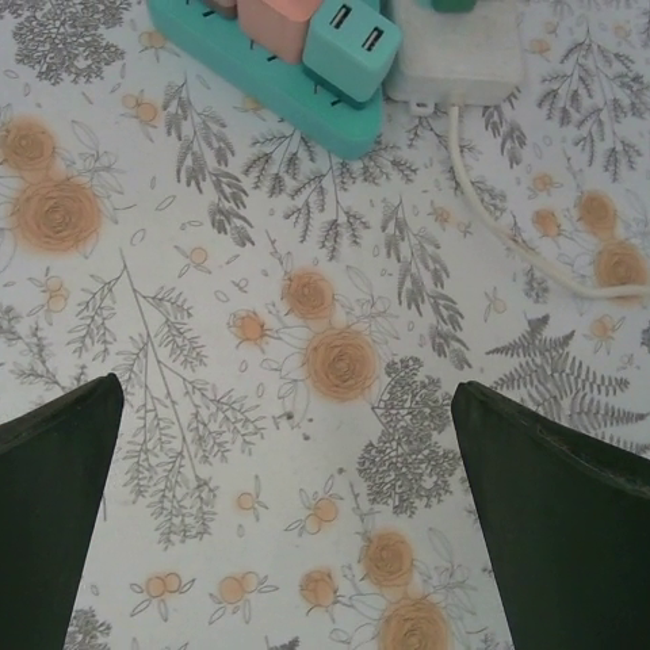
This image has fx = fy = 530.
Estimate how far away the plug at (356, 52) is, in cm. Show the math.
Real size ≈ 4.2 cm
Opposite edges: (311, 22), (386, 72)
Size in pixels = √((386 − 311)² + (72 − 22)²) = 90 px
Depth = focal length × real size ÷ size in pixels = 530 × 4.2 ÷ 90 = 24.7 cm
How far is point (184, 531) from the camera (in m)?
0.27
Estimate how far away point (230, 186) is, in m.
0.30
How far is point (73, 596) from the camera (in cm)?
12.0
